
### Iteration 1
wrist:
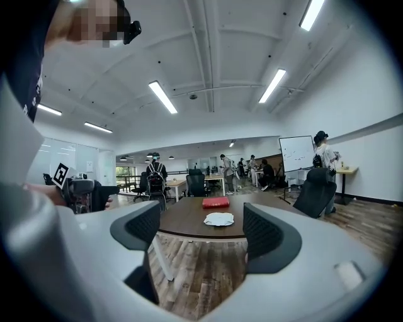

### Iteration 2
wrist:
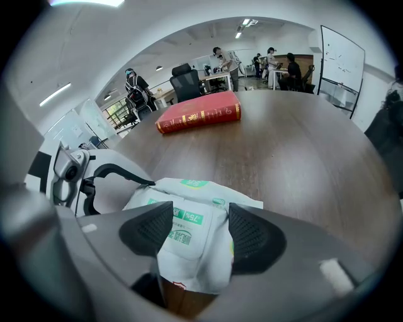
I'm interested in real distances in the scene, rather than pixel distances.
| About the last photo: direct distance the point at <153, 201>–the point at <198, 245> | 0.3 feet |
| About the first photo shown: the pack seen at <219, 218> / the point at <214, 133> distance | 10.9 feet |
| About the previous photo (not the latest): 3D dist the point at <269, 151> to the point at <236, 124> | 7.9 feet |
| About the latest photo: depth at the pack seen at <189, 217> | 0.3 feet |
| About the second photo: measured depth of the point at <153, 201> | 0.4 feet |
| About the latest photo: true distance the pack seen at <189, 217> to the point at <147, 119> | 2.3 feet |
